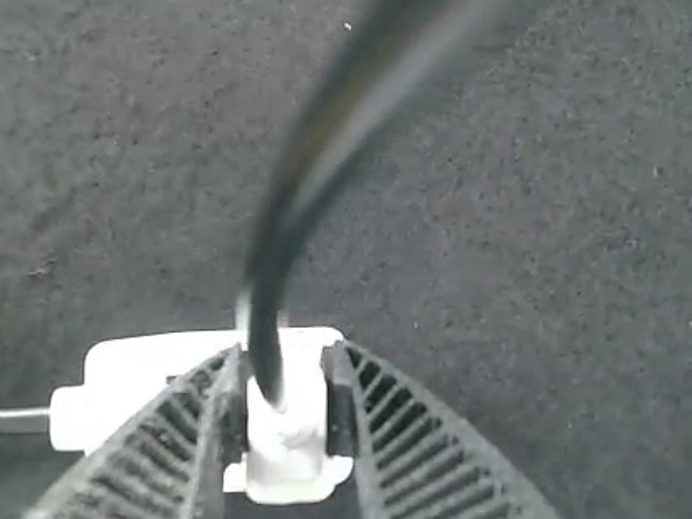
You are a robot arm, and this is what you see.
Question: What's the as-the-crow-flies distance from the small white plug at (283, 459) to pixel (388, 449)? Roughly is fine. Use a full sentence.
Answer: A straight line from the small white plug at (283, 459) to pixel (388, 449) would be 1 inch long.

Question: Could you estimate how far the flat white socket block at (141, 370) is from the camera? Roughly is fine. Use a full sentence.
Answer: Looking through the camera, the flat white socket block at (141, 370) is about 5 inches away.

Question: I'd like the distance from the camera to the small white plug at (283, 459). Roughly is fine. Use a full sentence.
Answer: Seen from the camera, the small white plug at (283, 459) lies at a depth of 5 inches.

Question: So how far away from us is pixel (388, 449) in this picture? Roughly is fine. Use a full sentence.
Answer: In camera coordinates, pixel (388, 449) has a depth of 4 inches.

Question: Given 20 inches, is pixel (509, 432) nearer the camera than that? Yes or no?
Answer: Yes

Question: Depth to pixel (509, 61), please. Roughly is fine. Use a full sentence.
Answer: Measured from the camera, pixel (509, 61) is 7 inches away.

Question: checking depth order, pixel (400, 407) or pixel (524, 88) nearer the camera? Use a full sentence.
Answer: Of pixel (400, 407) and pixel (524, 88), the camera is closer to pixel (400, 407).

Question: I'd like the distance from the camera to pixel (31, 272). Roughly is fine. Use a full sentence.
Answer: Pixel (31, 272) lies at roughly 6 inches from the camera.

